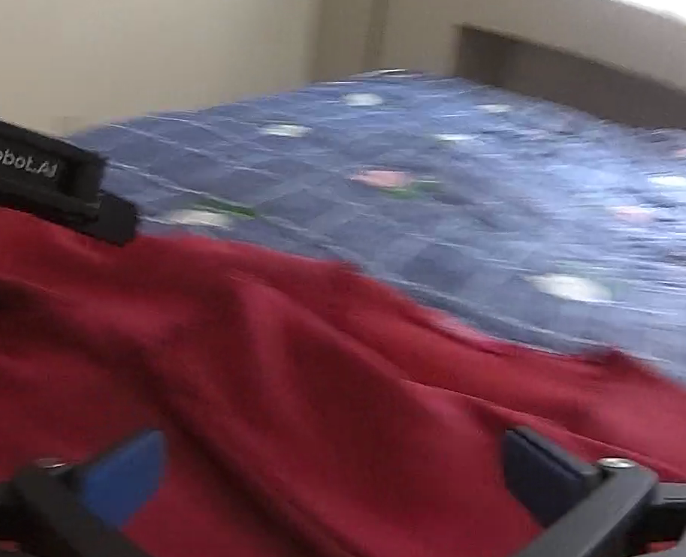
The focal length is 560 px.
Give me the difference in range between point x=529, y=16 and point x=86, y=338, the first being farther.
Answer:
~4.1 ft.
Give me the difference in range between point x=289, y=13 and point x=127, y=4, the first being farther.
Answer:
~1.7 ft.
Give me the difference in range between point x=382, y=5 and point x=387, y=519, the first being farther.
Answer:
~5.1 ft.
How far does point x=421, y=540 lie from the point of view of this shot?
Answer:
~0.6 ft.
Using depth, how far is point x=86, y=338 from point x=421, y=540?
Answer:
~0.6 ft.
